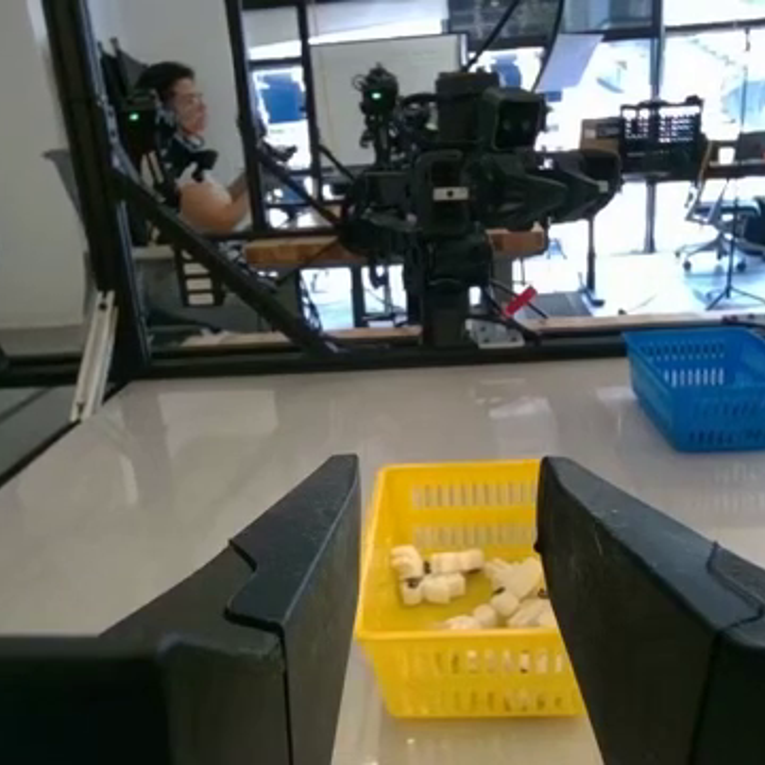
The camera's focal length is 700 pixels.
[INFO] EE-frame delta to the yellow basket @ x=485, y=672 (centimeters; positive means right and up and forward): 3, -17, 14
